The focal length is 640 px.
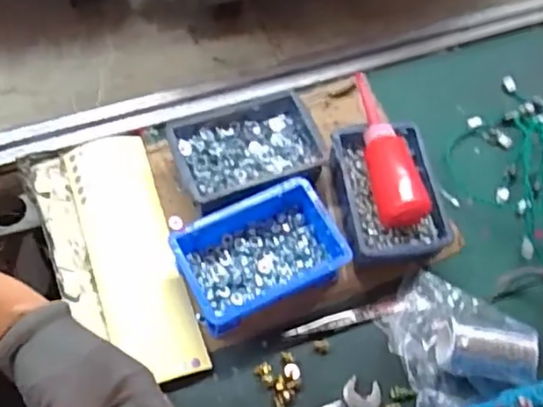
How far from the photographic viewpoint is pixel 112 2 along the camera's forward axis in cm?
79.7

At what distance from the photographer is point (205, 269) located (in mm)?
601

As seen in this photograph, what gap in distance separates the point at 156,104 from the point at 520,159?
408mm

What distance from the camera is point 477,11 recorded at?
84.3 centimetres

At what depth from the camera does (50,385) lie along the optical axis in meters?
0.36

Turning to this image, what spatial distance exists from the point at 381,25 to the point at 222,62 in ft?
0.68

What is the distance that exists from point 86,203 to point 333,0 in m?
0.38

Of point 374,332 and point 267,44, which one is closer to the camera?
point 374,332

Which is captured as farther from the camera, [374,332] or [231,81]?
[231,81]

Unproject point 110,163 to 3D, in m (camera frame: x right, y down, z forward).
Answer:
(-0.165, -0.041, 0.661)

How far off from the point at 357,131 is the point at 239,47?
21.2cm

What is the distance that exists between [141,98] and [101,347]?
1.345 ft

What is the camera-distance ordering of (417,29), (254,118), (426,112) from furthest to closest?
(417,29) → (426,112) → (254,118)

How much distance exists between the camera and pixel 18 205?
29.39 inches

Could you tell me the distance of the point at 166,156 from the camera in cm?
68.1

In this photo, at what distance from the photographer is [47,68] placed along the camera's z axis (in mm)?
744

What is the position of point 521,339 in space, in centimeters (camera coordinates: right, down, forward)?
(22.7, 12.4, 57.9)

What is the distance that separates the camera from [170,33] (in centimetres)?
78.8

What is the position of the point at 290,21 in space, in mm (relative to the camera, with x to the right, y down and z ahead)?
(23, -217, 788)

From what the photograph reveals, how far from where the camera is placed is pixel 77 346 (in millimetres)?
373

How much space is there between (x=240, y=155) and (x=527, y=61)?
14.74 inches

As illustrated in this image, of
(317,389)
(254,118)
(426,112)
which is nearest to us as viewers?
(317,389)
